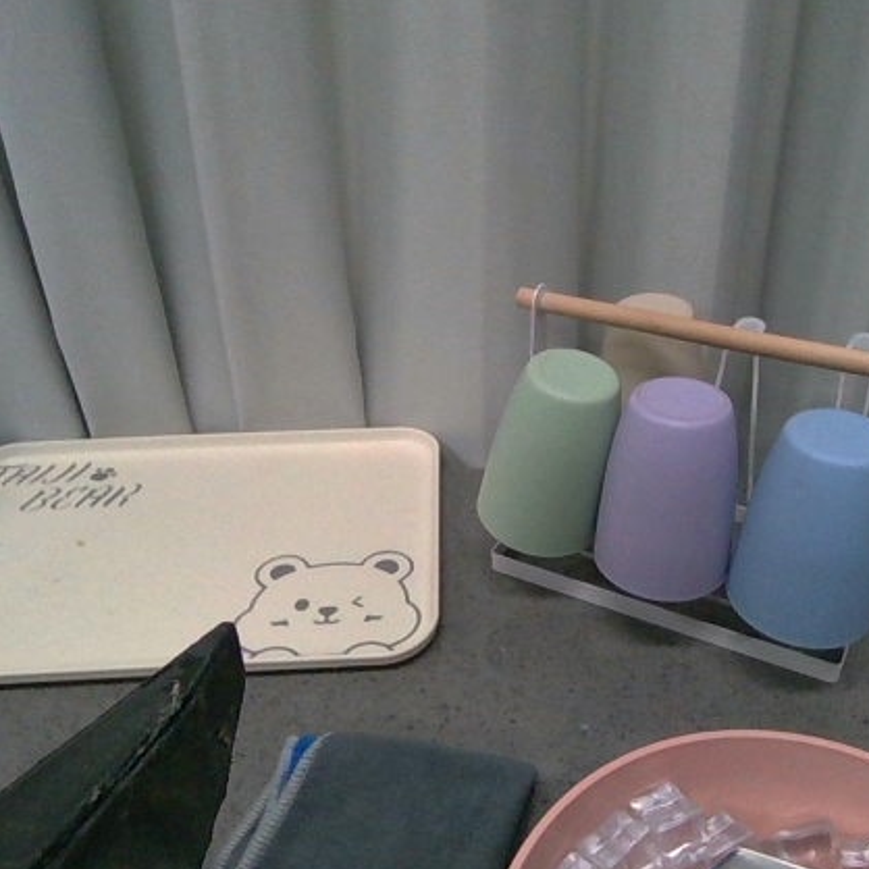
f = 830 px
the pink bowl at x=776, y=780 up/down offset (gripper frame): Down 198 millimetres.
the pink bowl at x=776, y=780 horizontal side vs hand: Right.
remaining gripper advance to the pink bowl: 139 millimetres.
